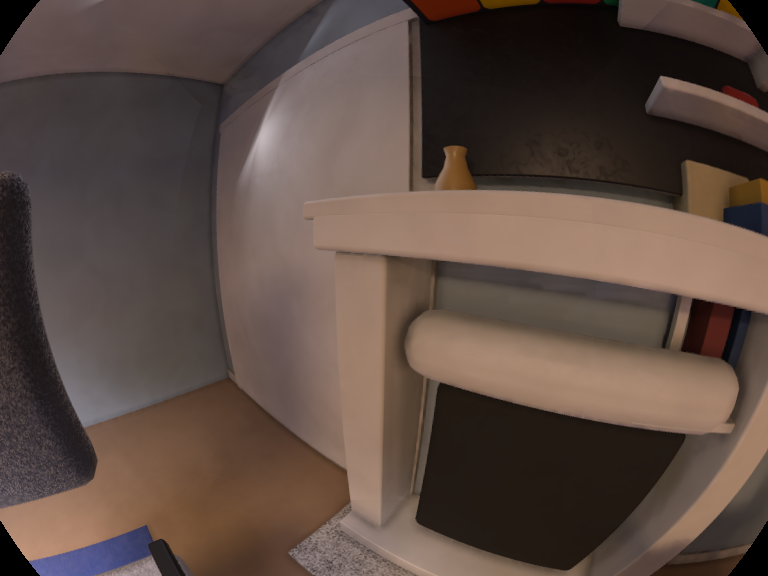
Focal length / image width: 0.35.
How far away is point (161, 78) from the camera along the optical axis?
3.607 ft

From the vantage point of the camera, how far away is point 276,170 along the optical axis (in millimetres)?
1113

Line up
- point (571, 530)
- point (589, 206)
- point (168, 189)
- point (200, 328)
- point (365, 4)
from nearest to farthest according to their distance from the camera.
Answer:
point (589, 206) < point (571, 530) < point (365, 4) < point (168, 189) < point (200, 328)

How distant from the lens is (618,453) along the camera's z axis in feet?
1.24

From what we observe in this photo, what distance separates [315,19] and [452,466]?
2.03m

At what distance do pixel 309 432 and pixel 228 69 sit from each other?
8.575 ft

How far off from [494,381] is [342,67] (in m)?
1.16

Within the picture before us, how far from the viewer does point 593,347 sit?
42.4 centimetres

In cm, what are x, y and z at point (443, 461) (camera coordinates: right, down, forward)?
(17.8, 51.9, 68.2)

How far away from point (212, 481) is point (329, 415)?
0.84 meters

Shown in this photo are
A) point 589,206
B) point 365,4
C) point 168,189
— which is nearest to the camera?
point 589,206

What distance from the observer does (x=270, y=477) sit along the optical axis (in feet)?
3.74

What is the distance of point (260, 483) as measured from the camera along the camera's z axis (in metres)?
1.08

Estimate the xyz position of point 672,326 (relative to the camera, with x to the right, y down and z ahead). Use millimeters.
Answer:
(685, 91, 373)

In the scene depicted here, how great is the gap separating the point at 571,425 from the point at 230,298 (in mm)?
1913

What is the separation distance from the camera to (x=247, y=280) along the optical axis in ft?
4.70

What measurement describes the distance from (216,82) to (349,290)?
7.594 ft

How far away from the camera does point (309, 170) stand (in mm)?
980

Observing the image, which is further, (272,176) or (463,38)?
(272,176)

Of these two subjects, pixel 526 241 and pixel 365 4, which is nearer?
pixel 526 241

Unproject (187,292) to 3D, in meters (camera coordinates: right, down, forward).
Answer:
(-1.538, 0.035, 1.731)

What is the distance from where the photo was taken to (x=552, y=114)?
0.46 metres

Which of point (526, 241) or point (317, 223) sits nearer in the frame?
point (526, 241)
